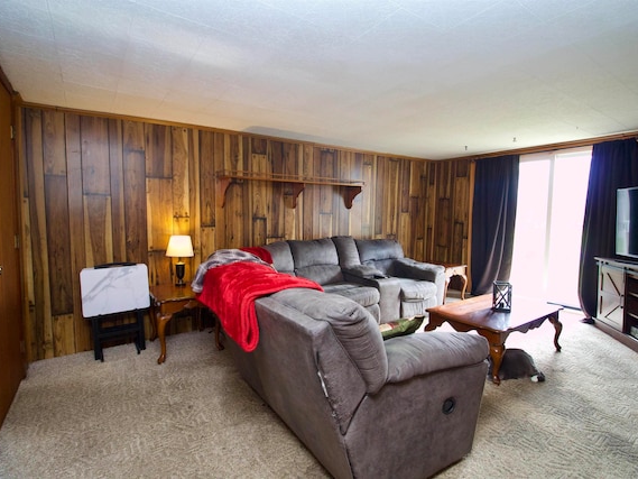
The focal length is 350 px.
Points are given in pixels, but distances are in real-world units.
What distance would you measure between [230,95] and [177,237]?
1.45 meters

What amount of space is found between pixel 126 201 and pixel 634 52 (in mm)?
3940

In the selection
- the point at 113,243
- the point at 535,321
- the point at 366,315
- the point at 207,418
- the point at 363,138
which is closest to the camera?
the point at 366,315

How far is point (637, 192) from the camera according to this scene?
3399mm

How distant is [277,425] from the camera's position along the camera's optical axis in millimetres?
2162

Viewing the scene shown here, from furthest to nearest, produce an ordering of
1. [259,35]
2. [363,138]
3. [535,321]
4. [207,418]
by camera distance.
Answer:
[363,138] → [535,321] → [207,418] → [259,35]

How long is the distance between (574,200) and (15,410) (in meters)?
5.93

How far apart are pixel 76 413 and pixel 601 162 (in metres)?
5.48

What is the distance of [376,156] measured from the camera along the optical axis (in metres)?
5.21

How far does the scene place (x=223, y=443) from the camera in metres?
2.01

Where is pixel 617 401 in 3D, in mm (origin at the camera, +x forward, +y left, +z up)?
(2430, -2096, -1135)

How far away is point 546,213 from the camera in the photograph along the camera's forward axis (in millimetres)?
4720

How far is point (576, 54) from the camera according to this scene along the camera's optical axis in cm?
193

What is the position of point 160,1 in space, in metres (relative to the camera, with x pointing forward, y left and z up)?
(1.52, 0.68, 1.02)

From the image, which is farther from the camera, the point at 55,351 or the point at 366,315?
the point at 55,351

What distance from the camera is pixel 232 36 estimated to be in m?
1.80

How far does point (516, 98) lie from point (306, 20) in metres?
1.89

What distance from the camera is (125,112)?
10.6 ft

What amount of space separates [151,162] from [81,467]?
2.61m

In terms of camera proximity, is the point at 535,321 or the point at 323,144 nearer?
the point at 535,321

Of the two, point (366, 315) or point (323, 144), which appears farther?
point (323, 144)

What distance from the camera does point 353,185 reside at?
4701mm

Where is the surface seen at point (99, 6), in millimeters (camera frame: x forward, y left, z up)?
(1560, 968, 1028)
